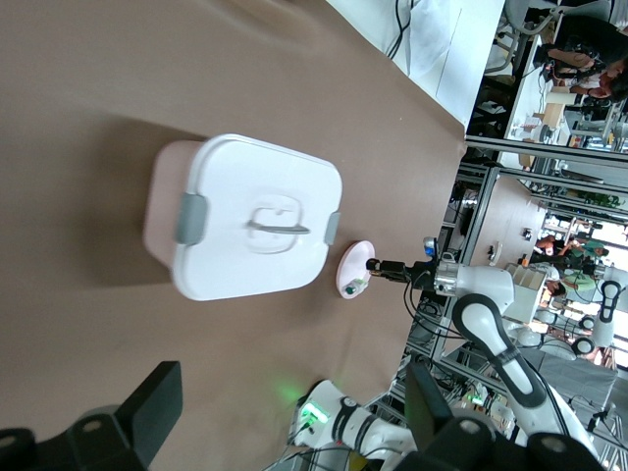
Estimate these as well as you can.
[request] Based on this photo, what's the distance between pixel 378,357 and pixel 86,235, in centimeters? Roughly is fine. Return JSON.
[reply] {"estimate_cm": 123}
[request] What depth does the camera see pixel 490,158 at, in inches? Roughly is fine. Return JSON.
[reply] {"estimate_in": 84}
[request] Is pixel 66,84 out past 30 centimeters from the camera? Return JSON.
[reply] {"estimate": true}
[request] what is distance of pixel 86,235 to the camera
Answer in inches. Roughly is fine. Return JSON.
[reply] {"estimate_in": 21}
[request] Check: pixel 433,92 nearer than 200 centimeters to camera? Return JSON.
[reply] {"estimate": true}
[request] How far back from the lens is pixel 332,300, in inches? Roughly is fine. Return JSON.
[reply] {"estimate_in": 44}
